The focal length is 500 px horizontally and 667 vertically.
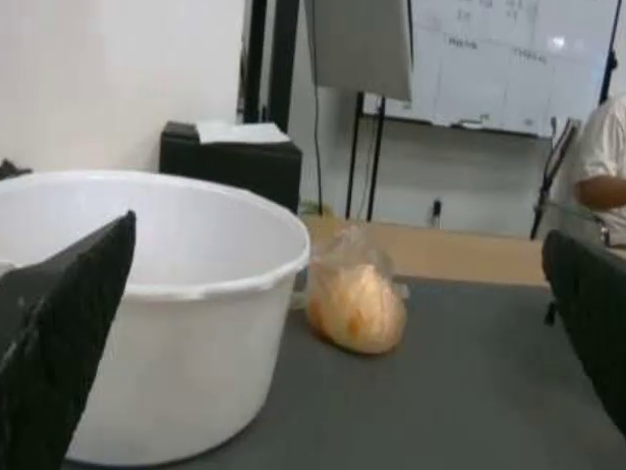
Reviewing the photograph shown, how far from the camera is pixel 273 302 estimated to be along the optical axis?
29.4 centimetres

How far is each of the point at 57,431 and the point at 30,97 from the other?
2.546ft

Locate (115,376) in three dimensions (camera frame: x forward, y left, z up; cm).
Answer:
(25.5, 10.4, -5.6)

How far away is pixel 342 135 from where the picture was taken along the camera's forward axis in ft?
10.025

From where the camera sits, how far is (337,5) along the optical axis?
1892 mm

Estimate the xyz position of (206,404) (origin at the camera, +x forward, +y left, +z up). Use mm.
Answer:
(285, 62, -74)

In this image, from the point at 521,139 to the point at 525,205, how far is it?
13.92 inches

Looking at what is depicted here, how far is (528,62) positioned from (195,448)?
317.9 centimetres

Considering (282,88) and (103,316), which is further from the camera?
(282,88)

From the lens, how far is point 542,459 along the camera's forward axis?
352 millimetres

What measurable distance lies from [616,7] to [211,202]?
338.9cm

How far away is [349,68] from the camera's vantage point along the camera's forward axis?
1977mm

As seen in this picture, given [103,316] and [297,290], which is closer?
[103,316]

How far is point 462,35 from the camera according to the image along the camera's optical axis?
2.893m

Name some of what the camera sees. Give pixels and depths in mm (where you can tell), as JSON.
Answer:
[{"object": "lump bag", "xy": [356, 304], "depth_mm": 434}, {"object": "bowl", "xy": [136, 299]}]

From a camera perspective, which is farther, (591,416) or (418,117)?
(418,117)

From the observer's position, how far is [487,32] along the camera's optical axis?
291.6 centimetres

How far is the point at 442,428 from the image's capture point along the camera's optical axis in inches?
14.40
